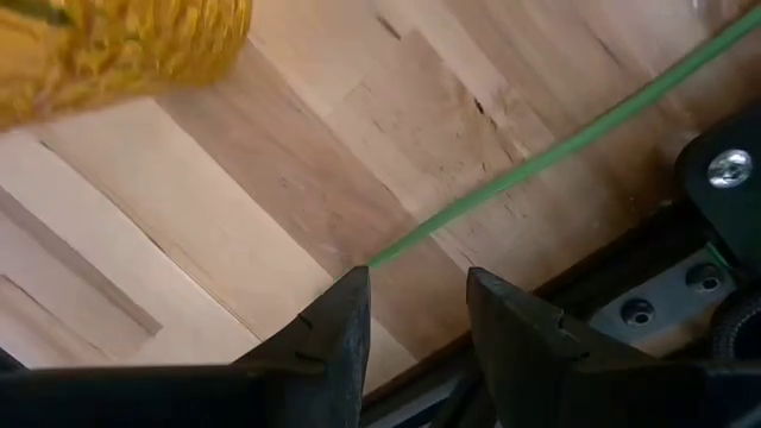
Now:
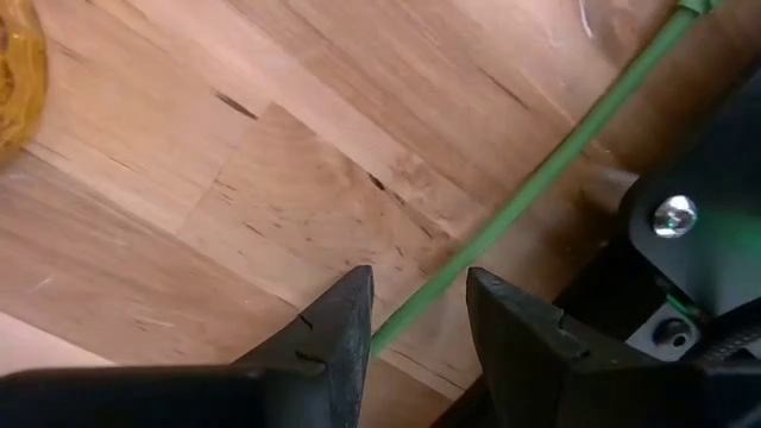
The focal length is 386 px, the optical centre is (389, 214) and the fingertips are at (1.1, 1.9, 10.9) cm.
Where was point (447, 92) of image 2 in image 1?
[553, 41]
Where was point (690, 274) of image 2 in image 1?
[736, 224]
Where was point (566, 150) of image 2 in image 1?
[638, 99]
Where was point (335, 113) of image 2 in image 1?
[460, 45]
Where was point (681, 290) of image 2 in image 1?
[723, 239]
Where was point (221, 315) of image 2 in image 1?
[340, 188]
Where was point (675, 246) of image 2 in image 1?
[727, 197]
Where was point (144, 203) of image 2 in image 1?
[309, 91]
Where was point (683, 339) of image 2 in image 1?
[714, 283]
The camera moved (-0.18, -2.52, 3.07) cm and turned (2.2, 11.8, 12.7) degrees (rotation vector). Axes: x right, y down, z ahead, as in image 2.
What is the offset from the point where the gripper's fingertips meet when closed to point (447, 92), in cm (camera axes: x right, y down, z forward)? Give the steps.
In image 1: (553, 41)
Lens distortion: small
Corrected for the turn = (553, 41) rotated by (-2.2, -11.8, -12.7) degrees = (428, 46)
Shift in y = 46 - 92 = -46 px
Pixels from centre = 46 - 214 = -168 px
Depth = (focal length * move down - pixels from centre * move ahead) / shift = (386 * (-2.52) - (-168) * 3.07) / (-46) = (-972.72 - (-515.76)) / (-46) = -456.96 / (-46) = 9.9 cm
Right of the camera = (x - centre x) * depth / focal length = (447 - 389) * 9.9 / 386 = 1.5 cm
Down from the camera = (y - centre y) * depth / focal length = (92 - 214) * 9.9 / 386 = -3.1 cm
Offset = (right, down, depth) - fingertips = (1.5, -3.1, 9.9) - (1.1, 1.9, 10.9) = (0.4, -5.0, -1.0) cm
Between the fingers? no
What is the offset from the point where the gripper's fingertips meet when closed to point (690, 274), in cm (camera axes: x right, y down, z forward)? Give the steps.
In image 1: (736, 224)
Lens distortion: small
Corrected for the turn = (736, 224) rotated by (-2.2, -11.8, -12.7) degrees = (610, 179)
Shift in y = 179 - 274 = -95 px
Pixels from centre = 179 - 214 = -35 px
Depth = (focal length * move down - pixels from centre * move ahead) / shift = (386 * (-2.52) - (-35) * 3.07) / (-95) = (-972.72 - (-107.45)) / (-95) = -865.27 / (-95) = 9.1 cm
Right of the camera = (x - centre x) * depth / focal length = (690 - 389) * 9.1 / 386 = 7.1 cm
Down from the camera = (y - centre y) * depth / focal length = (274 - 214) * 9.1 / 386 = 1.4 cm
Offset = (right, down, depth) - fingertips = (7.1, 1.4, 9.1) - (1.1, 1.9, 10.9) = (6.0, -0.5, -1.8) cm
Between the fingers? no
